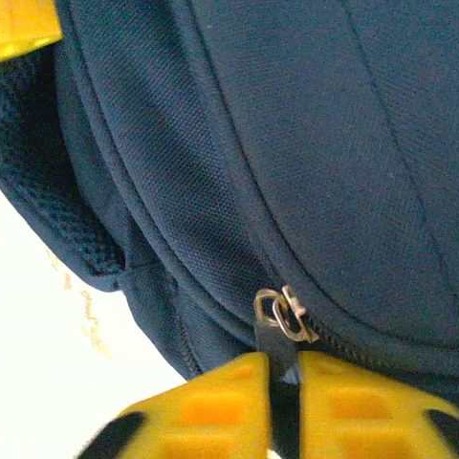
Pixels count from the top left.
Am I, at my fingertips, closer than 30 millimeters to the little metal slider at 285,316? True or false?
true
